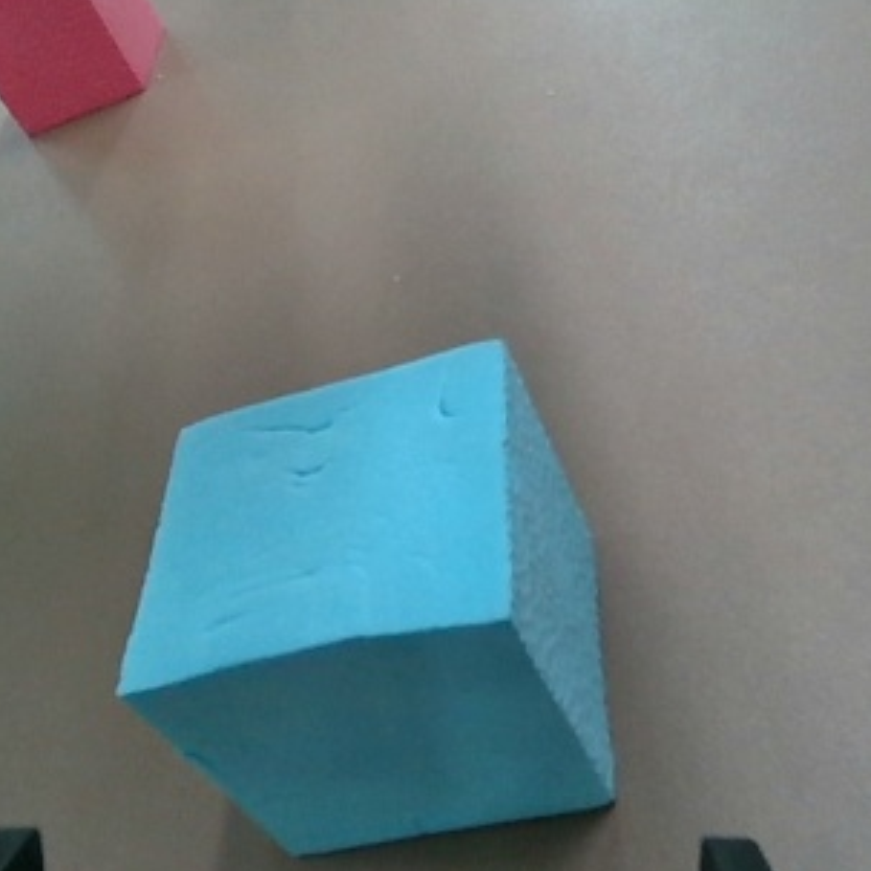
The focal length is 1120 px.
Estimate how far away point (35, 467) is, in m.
0.32
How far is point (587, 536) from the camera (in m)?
0.23
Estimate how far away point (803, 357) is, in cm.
24.4
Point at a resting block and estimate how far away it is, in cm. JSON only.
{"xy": [369, 639], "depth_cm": 15.8}
